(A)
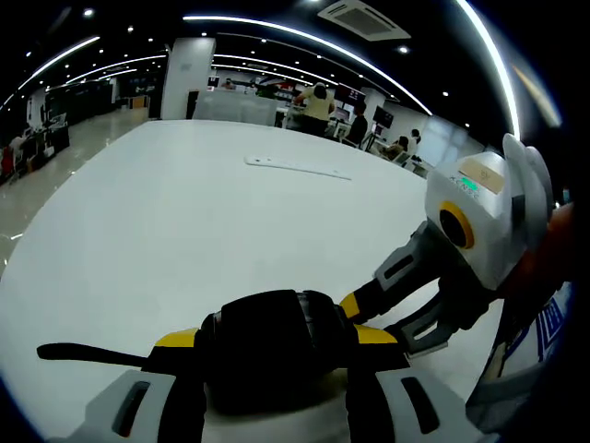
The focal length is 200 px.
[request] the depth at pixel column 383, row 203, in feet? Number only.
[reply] 1.3
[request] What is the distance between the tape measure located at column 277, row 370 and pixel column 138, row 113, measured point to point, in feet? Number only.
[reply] 17.1
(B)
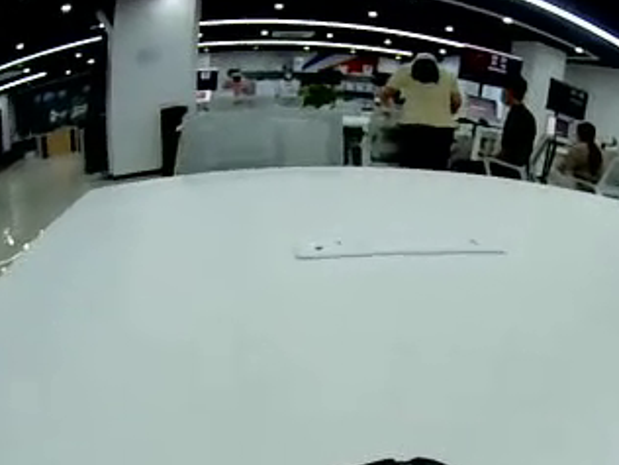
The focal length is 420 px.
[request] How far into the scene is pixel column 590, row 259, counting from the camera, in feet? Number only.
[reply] 1.7
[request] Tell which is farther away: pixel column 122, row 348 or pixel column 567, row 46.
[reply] pixel column 567, row 46
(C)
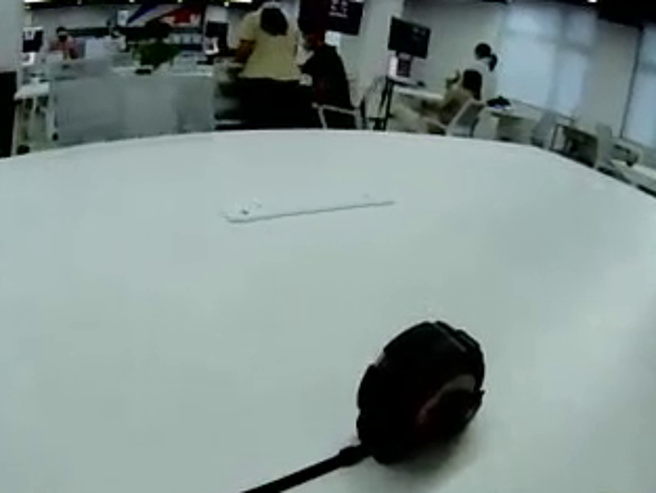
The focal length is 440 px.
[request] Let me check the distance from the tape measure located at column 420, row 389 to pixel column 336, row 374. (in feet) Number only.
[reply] 0.3
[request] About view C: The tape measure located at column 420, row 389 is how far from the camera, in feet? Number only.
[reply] 0.8
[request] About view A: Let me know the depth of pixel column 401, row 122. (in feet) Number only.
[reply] 16.8
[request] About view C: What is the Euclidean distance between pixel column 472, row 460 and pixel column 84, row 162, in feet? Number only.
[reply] 2.8
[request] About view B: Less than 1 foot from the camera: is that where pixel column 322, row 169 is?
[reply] no
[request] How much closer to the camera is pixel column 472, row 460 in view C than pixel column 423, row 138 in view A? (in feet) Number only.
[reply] 14.2
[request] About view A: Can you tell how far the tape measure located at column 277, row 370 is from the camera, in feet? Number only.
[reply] 0.2
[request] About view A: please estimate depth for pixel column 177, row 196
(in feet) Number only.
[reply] 0.9
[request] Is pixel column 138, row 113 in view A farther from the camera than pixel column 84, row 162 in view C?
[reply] yes
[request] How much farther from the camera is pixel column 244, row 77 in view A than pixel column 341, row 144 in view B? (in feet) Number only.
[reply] 11.5
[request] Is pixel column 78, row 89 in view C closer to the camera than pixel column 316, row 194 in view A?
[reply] no
